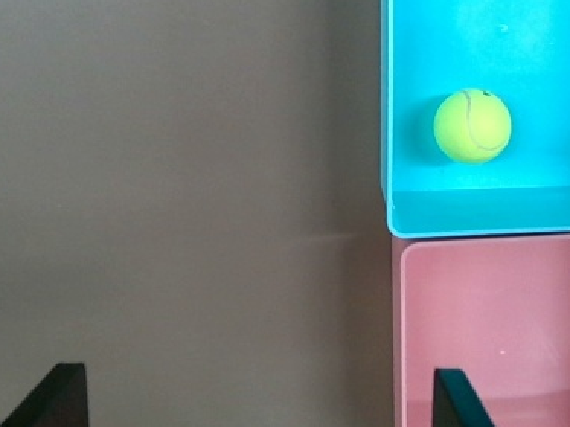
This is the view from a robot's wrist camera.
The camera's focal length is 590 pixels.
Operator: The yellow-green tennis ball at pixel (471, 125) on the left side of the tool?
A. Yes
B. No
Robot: B
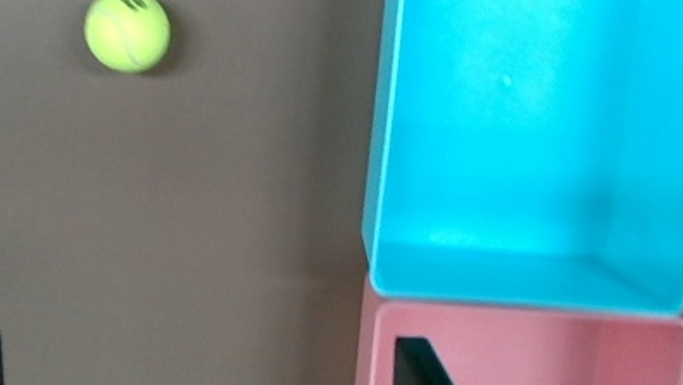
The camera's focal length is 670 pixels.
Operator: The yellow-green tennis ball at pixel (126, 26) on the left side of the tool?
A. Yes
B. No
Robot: A
